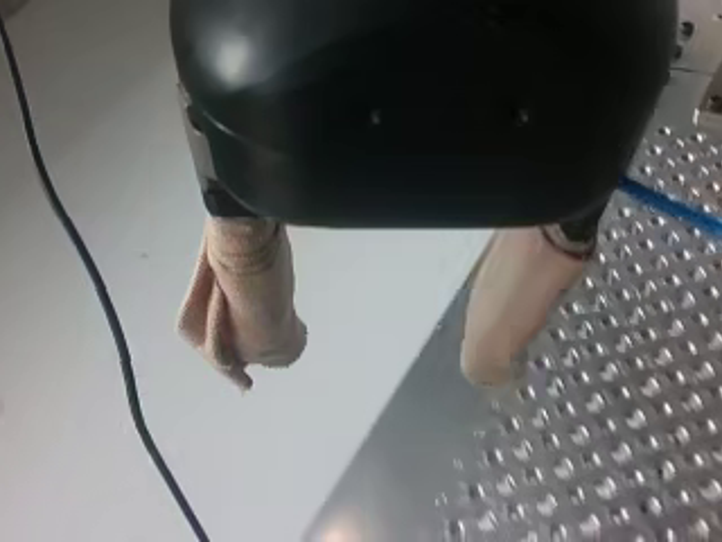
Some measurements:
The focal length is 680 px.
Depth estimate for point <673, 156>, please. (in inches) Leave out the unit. 17.6
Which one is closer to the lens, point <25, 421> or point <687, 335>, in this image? point <687, 335>
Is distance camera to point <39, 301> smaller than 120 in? yes
